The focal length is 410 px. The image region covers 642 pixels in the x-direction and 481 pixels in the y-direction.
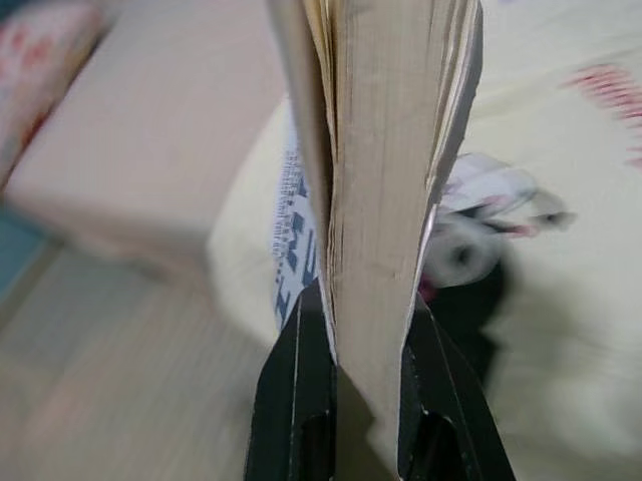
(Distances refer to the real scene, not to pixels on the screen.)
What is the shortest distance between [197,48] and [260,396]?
976 millimetres

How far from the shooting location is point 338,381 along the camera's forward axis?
75 millimetres

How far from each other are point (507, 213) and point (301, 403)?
0.313 meters

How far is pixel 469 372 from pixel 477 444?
0.040 feet

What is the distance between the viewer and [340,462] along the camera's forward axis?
7.7 cm

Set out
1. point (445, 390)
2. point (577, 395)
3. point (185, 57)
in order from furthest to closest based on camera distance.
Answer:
point (185, 57) > point (577, 395) > point (445, 390)

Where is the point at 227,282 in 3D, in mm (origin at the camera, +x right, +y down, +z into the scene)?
(-118, 59, 521)

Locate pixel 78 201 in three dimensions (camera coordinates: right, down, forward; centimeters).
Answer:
(-51.2, -7.2, 86.9)

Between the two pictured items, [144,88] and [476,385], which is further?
[144,88]

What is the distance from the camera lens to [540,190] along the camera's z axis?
1.092ft

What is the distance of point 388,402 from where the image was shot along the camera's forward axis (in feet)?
0.248

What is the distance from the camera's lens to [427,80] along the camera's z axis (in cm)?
6.6

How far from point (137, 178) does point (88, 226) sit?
0.666 ft

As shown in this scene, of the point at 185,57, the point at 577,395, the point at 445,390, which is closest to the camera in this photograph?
the point at 445,390

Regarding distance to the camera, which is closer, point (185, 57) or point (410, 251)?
point (410, 251)

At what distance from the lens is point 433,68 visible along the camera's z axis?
6.6 centimetres

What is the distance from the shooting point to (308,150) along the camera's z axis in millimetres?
72

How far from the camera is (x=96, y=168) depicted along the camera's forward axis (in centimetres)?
86.9

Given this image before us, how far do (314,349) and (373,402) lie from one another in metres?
0.015

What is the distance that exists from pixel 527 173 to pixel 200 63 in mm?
739

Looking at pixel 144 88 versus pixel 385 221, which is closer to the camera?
pixel 385 221

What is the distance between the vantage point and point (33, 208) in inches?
40.22

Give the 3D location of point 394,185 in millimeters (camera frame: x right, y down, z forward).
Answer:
(13, -9, 69)
